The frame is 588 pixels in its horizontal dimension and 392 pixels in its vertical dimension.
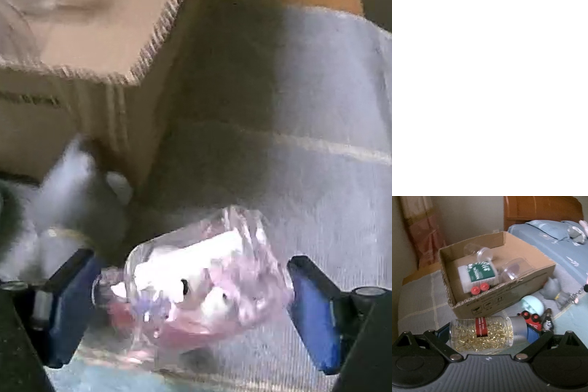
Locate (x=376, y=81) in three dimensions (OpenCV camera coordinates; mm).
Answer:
(127, -78, 361)

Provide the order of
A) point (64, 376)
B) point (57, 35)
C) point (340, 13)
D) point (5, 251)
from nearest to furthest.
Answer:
point (64, 376)
point (5, 251)
point (57, 35)
point (340, 13)

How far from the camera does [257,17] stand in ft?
1.321

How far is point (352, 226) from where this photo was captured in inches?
10.87

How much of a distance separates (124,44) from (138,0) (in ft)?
0.203

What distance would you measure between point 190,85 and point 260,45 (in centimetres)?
7.2

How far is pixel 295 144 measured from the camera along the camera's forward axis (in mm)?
314

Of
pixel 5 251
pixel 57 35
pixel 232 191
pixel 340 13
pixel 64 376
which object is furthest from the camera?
pixel 340 13

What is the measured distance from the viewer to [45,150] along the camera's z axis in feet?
0.848

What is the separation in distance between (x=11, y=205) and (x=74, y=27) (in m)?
0.153

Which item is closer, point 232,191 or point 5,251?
point 5,251

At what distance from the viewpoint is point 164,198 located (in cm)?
28.3

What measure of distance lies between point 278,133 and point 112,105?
0.408ft

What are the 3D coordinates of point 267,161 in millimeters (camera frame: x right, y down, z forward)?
(40, -19, 304)

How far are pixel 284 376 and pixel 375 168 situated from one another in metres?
0.140

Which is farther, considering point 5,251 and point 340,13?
point 340,13

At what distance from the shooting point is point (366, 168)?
0.304 metres

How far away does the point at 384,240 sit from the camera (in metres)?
0.271

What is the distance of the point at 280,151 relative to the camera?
0.310m

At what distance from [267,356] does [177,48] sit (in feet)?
0.561

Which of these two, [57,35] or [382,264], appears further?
[57,35]

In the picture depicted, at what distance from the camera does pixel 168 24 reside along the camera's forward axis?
25.6 cm

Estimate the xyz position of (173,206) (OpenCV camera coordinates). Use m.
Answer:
(-0.012, 0.006, 0.281)
